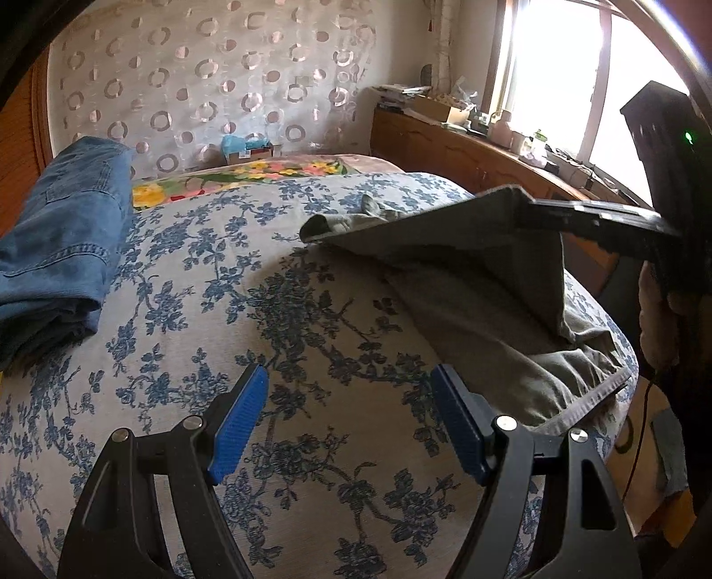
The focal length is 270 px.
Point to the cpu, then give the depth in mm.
I can't find the cpu in this picture.
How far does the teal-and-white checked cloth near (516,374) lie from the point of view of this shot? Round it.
I don't see a teal-and-white checked cloth.
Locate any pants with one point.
(467,285)
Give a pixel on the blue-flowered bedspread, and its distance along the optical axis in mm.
(249,285), 201mm
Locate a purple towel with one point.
The camera can't see the purple towel from here.
